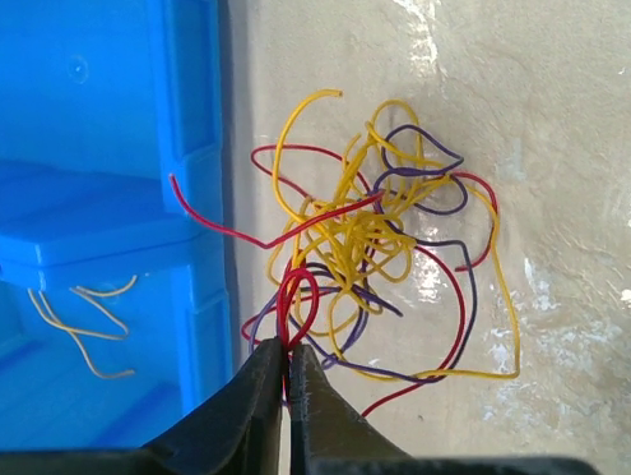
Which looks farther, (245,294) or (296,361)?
(245,294)

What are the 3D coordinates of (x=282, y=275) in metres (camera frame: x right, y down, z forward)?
(-0.020, 0.023, 0.297)

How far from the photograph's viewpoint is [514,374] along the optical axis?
258mm

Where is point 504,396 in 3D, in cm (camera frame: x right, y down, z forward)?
(10.2, 8.6, 26.4)

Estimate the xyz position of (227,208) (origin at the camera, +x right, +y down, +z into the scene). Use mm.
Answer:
(-52, -17, 298)

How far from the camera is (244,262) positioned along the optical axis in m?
0.30

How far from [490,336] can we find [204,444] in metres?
0.21

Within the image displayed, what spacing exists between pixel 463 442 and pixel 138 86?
0.28 metres

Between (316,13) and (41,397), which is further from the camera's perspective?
(41,397)

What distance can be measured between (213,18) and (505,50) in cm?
13.4

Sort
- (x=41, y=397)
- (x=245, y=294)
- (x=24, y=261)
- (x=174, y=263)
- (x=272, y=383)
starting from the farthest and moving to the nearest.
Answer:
(x=41, y=397), (x=245, y=294), (x=174, y=263), (x=24, y=261), (x=272, y=383)

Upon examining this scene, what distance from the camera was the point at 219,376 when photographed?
298 millimetres

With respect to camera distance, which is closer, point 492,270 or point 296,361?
point 296,361

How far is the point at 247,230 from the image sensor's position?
297 millimetres

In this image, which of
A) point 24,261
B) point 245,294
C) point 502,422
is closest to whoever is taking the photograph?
point 24,261

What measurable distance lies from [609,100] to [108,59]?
263 millimetres

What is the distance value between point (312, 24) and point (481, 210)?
12.1 centimetres

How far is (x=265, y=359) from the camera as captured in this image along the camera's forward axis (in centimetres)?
12.0

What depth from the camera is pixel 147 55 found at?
0.934 feet

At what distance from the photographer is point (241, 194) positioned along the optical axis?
292 mm

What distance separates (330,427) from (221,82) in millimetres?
231

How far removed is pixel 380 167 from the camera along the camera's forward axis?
0.25 metres

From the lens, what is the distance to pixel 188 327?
265mm
